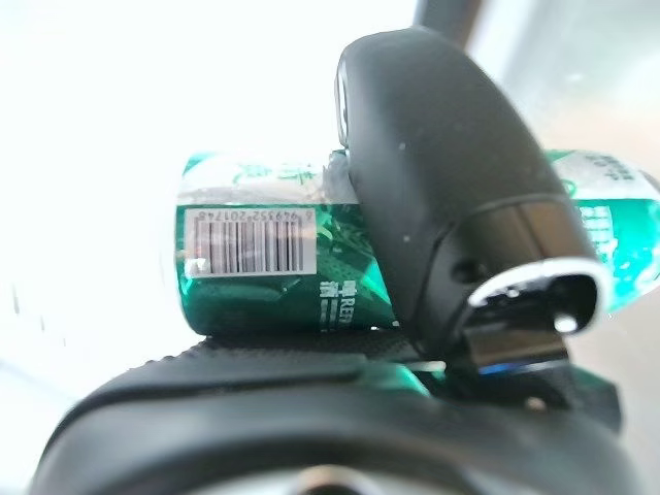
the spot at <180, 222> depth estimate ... 7.0 cm
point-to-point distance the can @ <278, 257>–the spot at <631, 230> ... 9.5 cm
